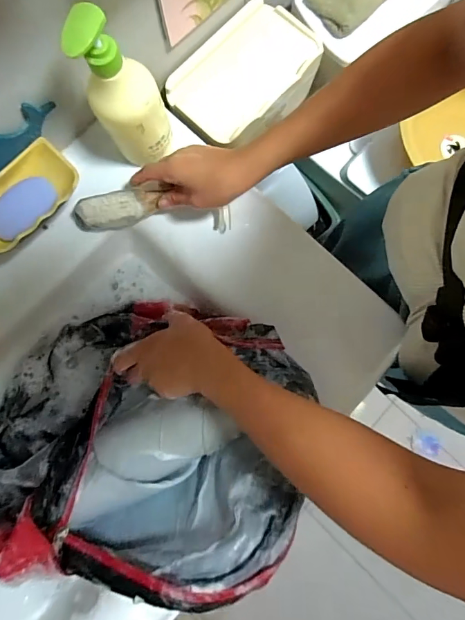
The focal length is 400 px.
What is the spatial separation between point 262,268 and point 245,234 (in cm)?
4.8

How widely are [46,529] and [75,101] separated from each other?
1.508ft

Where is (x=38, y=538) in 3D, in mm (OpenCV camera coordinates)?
(-193, 221, 430)

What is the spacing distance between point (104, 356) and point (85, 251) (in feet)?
0.47

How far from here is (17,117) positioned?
38.7 centimetres

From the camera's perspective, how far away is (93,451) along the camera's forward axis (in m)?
0.45

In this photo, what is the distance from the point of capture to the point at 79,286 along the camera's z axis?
1.833 feet

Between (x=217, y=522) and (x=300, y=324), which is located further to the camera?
(x=300, y=324)

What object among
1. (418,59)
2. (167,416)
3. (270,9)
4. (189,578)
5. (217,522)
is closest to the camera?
(418,59)

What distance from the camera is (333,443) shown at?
1.044ft

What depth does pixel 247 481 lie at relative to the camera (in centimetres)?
43.1

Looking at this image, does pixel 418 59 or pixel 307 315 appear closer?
pixel 418 59

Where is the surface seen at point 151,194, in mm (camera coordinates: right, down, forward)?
(-98, -142, 465)

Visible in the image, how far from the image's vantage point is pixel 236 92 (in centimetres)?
60.1

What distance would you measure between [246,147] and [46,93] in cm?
21.9

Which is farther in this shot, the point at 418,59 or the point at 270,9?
the point at 270,9

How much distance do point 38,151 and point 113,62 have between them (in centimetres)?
15.6

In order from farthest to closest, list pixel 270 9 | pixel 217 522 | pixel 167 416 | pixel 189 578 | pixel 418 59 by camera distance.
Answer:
pixel 270 9, pixel 167 416, pixel 217 522, pixel 189 578, pixel 418 59

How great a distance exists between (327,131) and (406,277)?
16.8 cm

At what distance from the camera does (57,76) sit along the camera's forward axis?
0.39 metres

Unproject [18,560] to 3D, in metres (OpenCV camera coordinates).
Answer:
(-0.212, 0.242, 0.433)

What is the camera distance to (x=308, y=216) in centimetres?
101.7

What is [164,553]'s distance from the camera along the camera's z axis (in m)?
0.42
